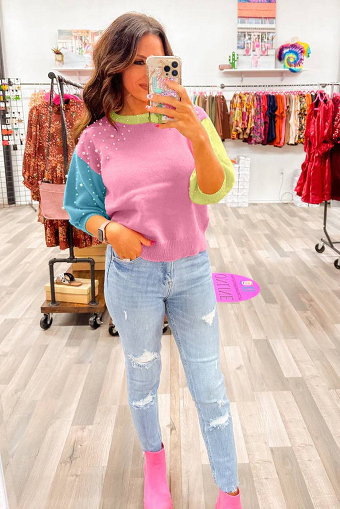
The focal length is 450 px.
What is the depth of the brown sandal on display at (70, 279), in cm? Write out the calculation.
Endpoints: (54, 279), (82, 283)
Actual size ≈ 17.6 cm
Size in pixels = √((82 - 54)² + (283 - 279)²) = 28 px
Distance from the camera = focal length × actual size / size in pixels = 450 × 17.6 / 28 = 282.9 cm
